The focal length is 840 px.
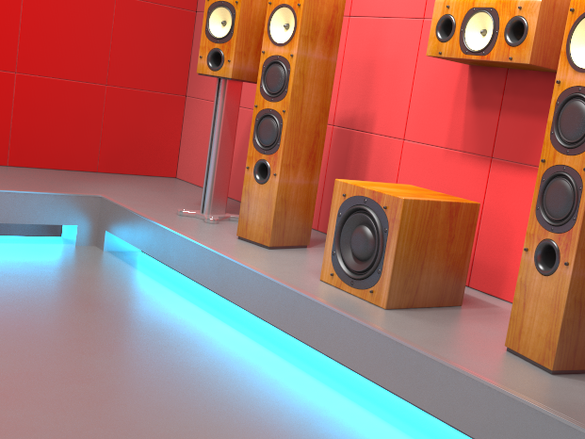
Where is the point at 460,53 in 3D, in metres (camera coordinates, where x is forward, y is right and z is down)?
(2.92, 0.59, -0.58)

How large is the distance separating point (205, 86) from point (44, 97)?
89 cm

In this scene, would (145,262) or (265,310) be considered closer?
(265,310)

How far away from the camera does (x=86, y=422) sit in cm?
210

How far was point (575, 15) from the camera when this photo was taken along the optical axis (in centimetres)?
219

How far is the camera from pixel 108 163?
4.92 meters

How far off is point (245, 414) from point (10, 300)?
1169 millimetres

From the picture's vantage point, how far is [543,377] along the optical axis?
2144mm

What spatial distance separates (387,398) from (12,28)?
3.02 m

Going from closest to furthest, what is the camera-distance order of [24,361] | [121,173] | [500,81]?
[24,361]
[500,81]
[121,173]

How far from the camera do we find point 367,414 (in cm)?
240

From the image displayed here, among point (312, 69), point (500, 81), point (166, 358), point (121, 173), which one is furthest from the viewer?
point (121, 173)

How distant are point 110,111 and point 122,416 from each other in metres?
2.98

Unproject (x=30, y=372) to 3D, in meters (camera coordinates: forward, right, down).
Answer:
(2.38, -0.73, 0.43)

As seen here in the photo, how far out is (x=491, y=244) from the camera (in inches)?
121

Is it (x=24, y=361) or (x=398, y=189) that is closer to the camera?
(x=24, y=361)

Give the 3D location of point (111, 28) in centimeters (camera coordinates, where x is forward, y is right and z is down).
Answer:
(476, -101, -107)

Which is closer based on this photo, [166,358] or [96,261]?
[166,358]

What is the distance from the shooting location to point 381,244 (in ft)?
8.66

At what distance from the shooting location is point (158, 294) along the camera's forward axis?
11.1 feet

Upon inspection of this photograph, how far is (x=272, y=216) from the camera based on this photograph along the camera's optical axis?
3.31m

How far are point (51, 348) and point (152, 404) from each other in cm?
50

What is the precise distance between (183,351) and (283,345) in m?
0.39
